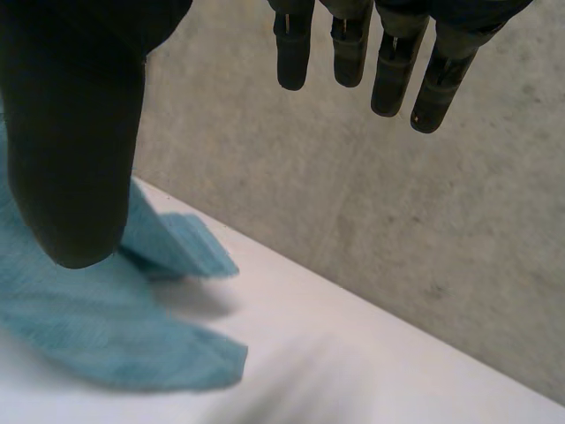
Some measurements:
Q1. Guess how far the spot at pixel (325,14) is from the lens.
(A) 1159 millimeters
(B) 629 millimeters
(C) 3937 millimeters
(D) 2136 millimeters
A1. (B) 629 millimeters

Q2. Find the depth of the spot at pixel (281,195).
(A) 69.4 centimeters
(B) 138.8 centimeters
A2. (A) 69.4 centimeters

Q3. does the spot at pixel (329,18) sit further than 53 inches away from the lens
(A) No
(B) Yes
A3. (A) No

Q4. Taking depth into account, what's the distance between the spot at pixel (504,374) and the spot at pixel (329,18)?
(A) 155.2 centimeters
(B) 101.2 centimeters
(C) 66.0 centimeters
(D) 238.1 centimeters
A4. (C) 66.0 centimeters

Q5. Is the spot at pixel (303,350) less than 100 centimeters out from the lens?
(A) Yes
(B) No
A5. (A) Yes

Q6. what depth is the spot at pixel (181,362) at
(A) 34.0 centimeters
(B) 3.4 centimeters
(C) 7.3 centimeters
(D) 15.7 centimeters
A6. (A) 34.0 centimeters

